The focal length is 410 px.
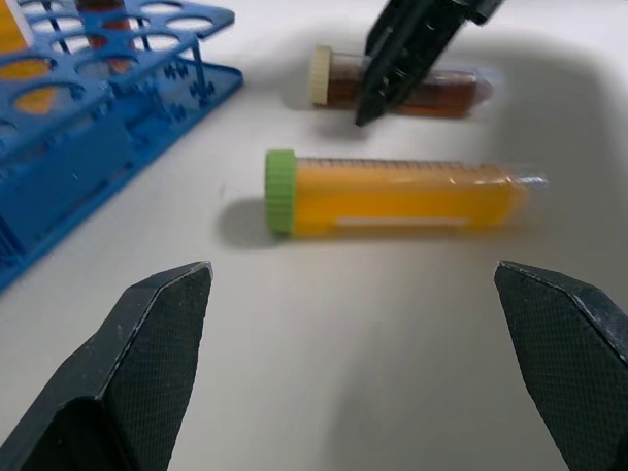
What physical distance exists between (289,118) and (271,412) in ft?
0.58

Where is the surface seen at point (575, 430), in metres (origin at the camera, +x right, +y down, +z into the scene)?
(0.045, 0.034, 0.069)

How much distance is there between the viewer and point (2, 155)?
137 mm

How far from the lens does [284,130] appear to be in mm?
235

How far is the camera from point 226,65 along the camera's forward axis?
0.28m

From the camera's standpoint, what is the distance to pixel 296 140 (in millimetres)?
227

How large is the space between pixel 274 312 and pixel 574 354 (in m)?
0.10

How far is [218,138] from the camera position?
22.8 centimetres

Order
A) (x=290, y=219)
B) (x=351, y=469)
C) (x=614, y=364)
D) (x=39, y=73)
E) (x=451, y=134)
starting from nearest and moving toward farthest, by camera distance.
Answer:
(x=614, y=364) < (x=351, y=469) < (x=290, y=219) < (x=39, y=73) < (x=451, y=134)

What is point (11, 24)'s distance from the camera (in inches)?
7.60

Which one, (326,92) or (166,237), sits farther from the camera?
(326,92)

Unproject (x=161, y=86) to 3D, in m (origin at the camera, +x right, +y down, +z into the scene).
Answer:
(-0.096, -0.094, 0.255)

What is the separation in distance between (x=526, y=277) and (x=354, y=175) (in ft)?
0.29

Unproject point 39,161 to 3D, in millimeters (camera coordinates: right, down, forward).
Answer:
(-103, -28, 152)

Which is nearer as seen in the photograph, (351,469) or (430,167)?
(351,469)

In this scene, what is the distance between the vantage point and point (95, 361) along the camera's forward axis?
6.0 cm

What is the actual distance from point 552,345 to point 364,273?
87mm

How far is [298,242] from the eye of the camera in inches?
6.71

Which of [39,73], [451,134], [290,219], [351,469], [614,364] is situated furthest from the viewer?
[451,134]

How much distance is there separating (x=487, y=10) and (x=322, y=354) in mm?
166

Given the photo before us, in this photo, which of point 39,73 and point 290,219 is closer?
point 290,219

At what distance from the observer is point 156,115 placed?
23.1 centimetres

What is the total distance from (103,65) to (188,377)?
17.4 centimetres
